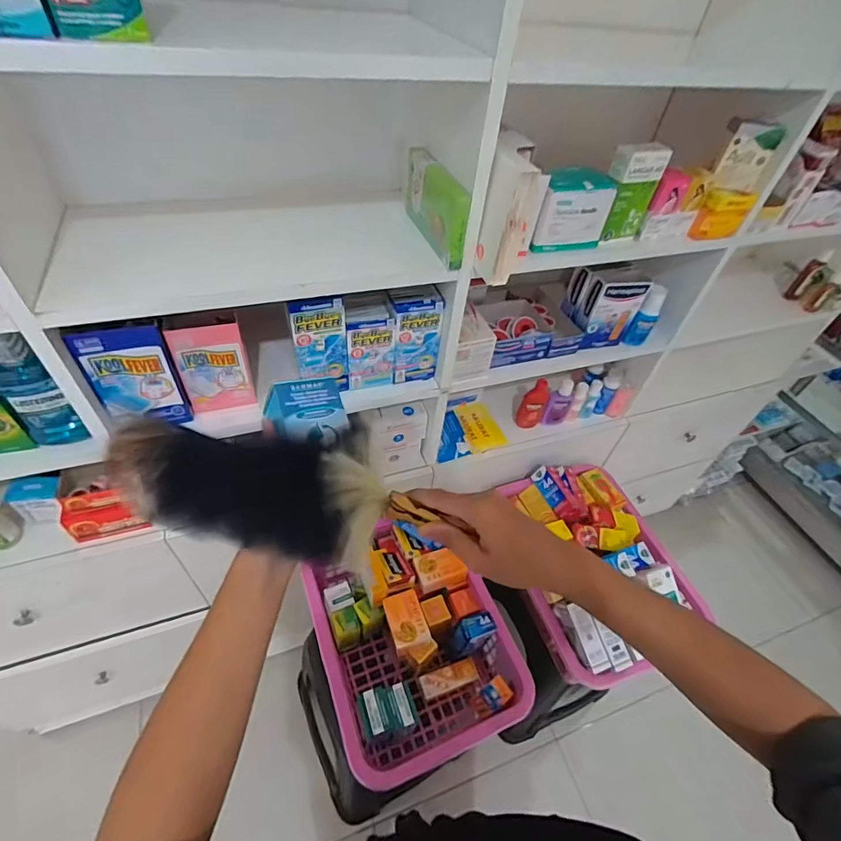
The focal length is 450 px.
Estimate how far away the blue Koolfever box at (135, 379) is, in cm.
58.9
